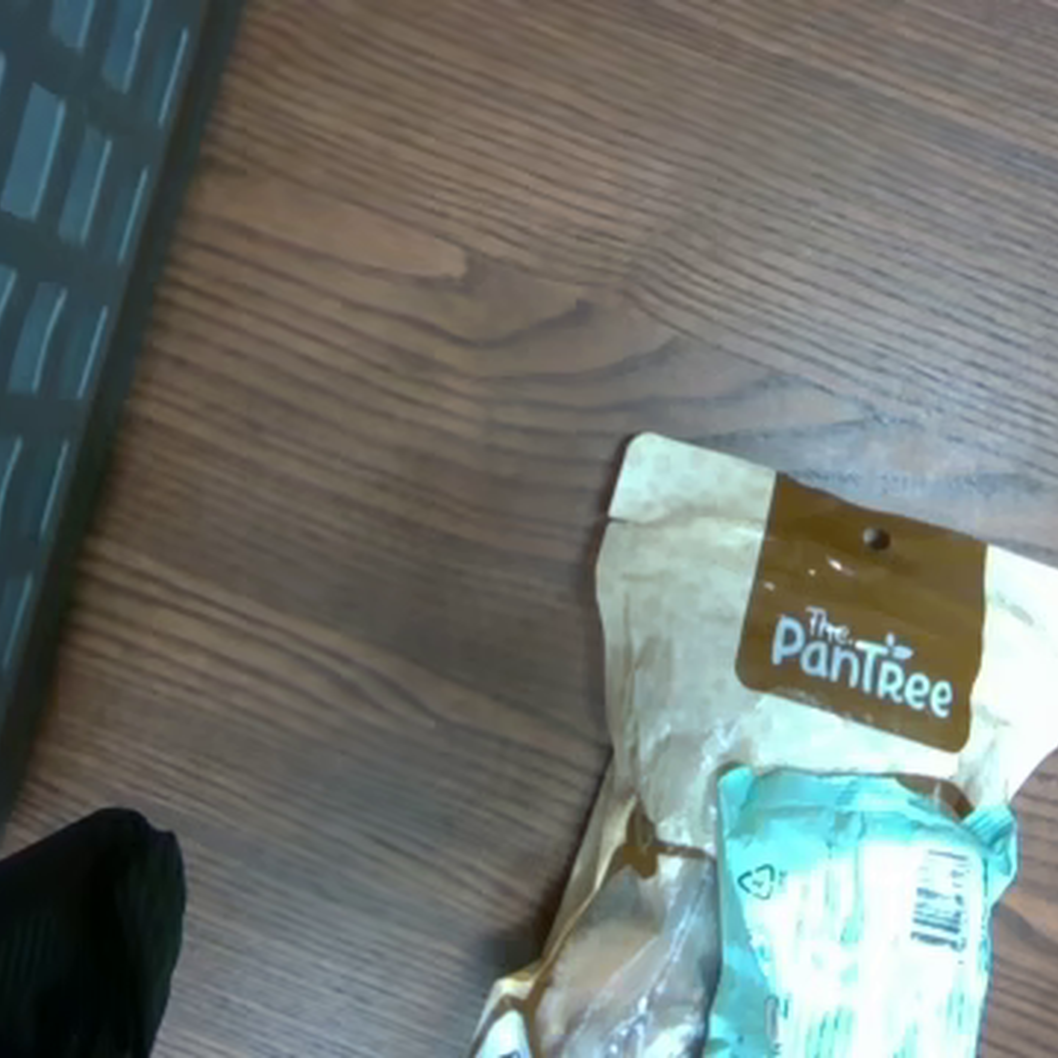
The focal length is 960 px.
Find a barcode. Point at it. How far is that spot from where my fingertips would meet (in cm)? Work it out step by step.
Where the fingertips would meet: pixel (616, 869), depth ≈ 9.5 cm
Barcode: pixel (938, 915), depth ≈ 23.6 cm
Forward = object depth - fingertip depth = 23.6 - 9.5 = 14.1 cm
Right of the fingertips ≈ 7.9 cm
Down from the fingertips ≈ 6.2 cm
Distance = √(forward² + right² + down²) = √(14.1² + 7.9² + 6.2²) = 17.3 cm
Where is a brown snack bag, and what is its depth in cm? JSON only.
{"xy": [836, 642], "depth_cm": 25.8}
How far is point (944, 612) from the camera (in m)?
0.269
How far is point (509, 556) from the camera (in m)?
0.290
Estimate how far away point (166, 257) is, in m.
0.287
